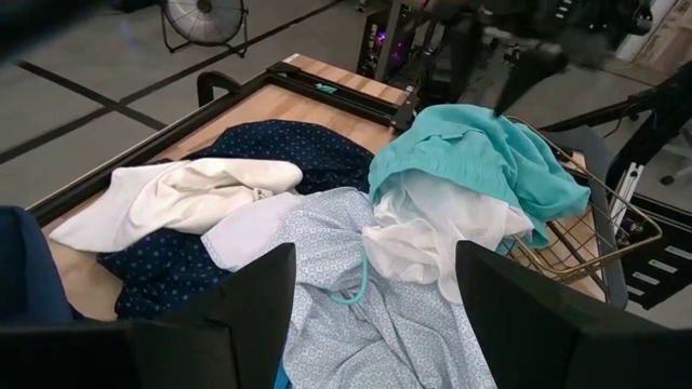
Does point <85, 210> or point <107, 22> sit farther from the camera? Tell me briefly.
Of point <85, 210> and point <107, 22>, the one with the larger depth is point <107, 22>.
How far into the scene is point <142, 128>, counting from the camera? Tell me briefly.
Point <142, 128> appears at a camera distance of 201 cm.
what depth is point <157, 219> at
Tell me briefly.
Measured from the camera, point <157, 219> is 40 cm away.
